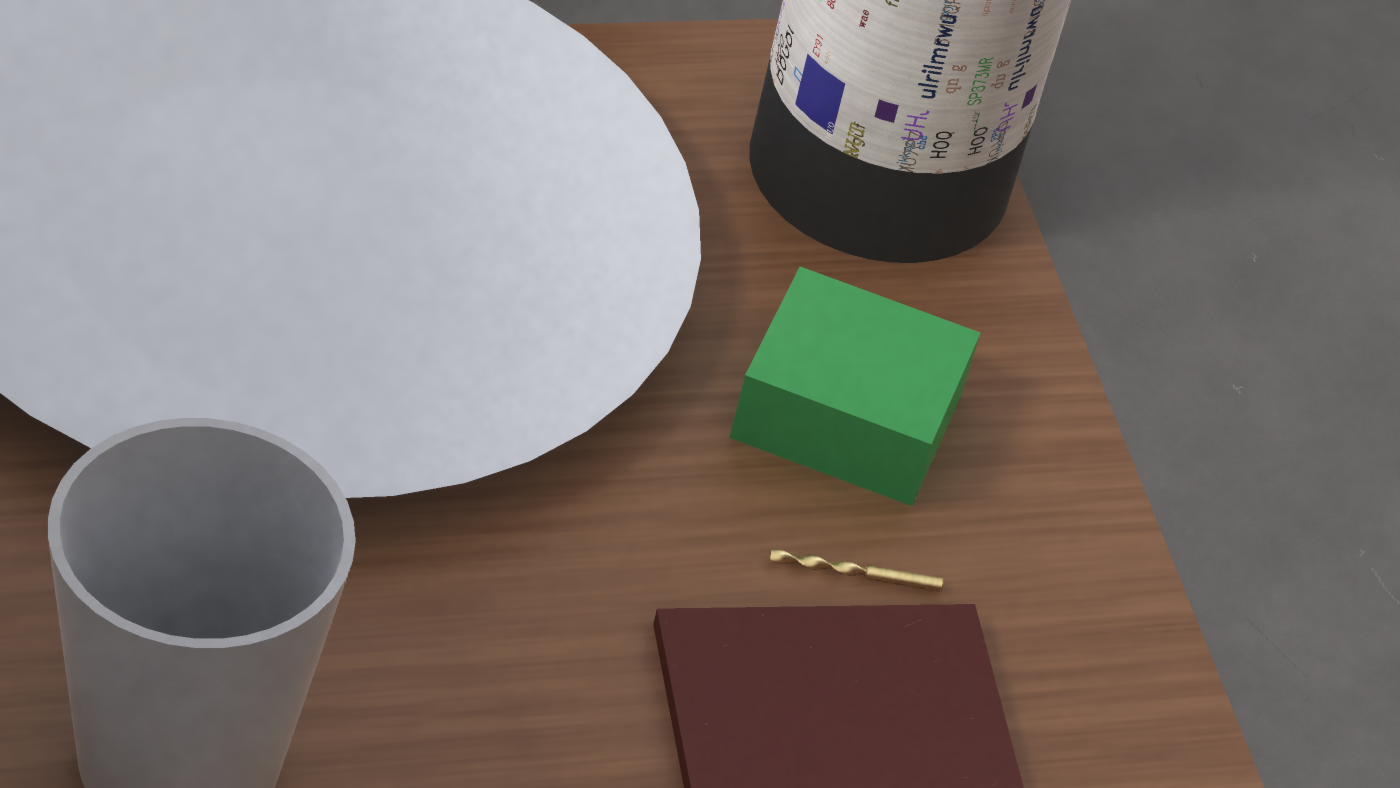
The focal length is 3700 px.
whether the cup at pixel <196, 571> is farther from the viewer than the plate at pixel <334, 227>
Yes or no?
No.
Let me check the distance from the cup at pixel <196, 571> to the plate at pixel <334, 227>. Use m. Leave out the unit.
0.189
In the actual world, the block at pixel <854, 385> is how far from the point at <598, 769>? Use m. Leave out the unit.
0.154
